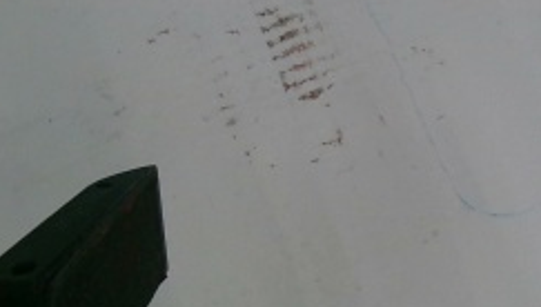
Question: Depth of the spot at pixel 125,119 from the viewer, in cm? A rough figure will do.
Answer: About 31 cm.

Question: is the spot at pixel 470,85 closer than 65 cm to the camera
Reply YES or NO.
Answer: YES.

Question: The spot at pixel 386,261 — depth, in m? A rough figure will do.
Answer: About 0.28 m.

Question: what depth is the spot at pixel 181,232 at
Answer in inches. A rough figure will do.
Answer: About 11 in.

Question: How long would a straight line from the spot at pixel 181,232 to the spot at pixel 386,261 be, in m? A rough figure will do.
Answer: About 0.12 m.

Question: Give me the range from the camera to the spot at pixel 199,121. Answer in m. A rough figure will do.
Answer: About 0.31 m.

